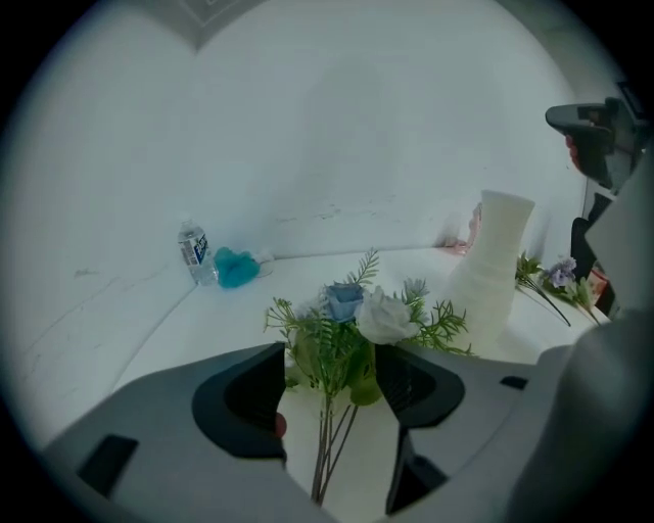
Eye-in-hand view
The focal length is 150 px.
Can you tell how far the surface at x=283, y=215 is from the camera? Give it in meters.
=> It's roughly 0.43 meters from the lens.
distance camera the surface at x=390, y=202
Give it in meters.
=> Roughly 0.43 meters from the viewpoint.
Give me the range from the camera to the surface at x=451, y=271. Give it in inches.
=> It's roughly 14 inches from the lens.
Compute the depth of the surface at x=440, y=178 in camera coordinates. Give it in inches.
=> About 16 inches.
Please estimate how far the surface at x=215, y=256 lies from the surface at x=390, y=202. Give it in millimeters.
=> The distance is about 541 millimeters.
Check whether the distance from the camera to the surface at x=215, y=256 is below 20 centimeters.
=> Nope.
